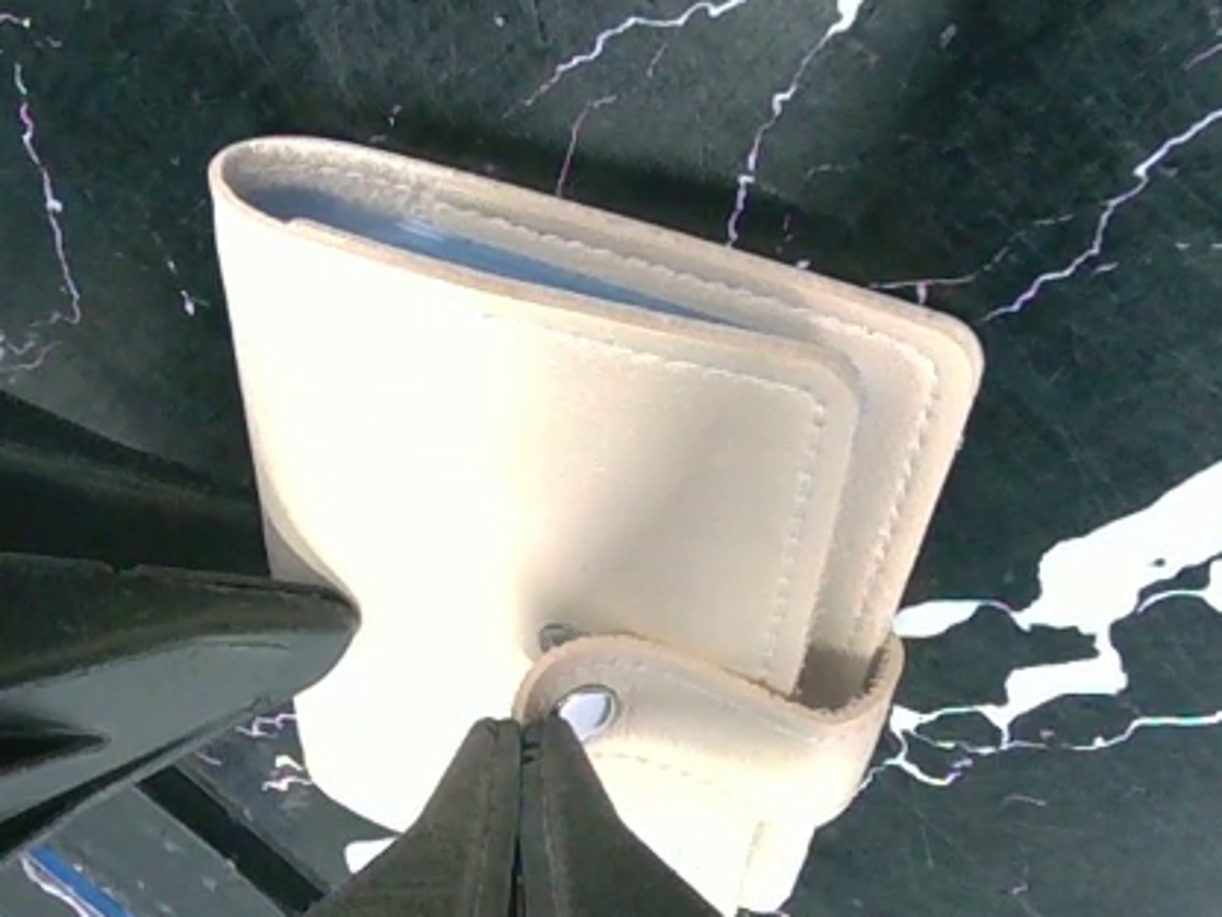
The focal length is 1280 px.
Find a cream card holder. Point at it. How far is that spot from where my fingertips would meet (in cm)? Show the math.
Where the fingertips would meet: at (520, 738), depth ≈ 14.9 cm
Cream card holder: at (609, 430), depth ≈ 13.2 cm
Ahead = object depth - fingertip depth = 13.2 - 14.9 = -1.7 cm
Right of the fingertips ≈ 0.9 cm
Down from the fingertips ≈ -3.4 cm
Straight-line distance = √(ahead² + right² + down²) = √((-1.7)² + 0.9² + (-3.4)²) = 3.9 cm
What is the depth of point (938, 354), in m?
0.118
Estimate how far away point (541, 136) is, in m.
0.127
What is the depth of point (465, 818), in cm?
10.7
